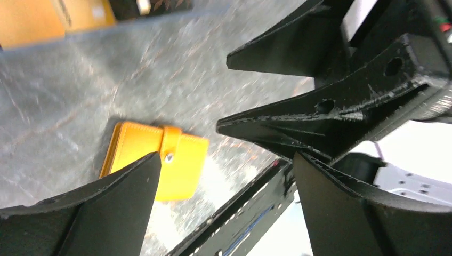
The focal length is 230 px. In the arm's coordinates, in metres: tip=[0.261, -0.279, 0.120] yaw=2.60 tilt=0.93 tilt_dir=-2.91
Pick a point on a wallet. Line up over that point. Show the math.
Wallet: at (138, 138)
Going straight down, the gripper lands at: (152, 127)
Offset right in the image ≈ -0.015 m
Offset up in the image ≈ -0.008 m
Image right, in the arm's axes = (cos(yaw), sin(yaw)) = (cos(2.60), sin(2.60)) = (-0.857, 0.516)
Image up, in the arm's axes = (-sin(yaw), cos(yaw)) = (-0.516, -0.857)
Move = offset right × image right + offset up × image up = -0.015 × (-0.857, 0.516) + (-0.008) × (-0.516, -0.857) = (0.017, -0.001) m
Goal = tip + move = (0.261, -0.279) + (0.017, -0.001) = (0.278, -0.280) m
Length of the move = √(0.017² + (-0.001)²) = 0.017 m
Already lined up (within 0.02 m)? 0.017 < 0.02, so yes
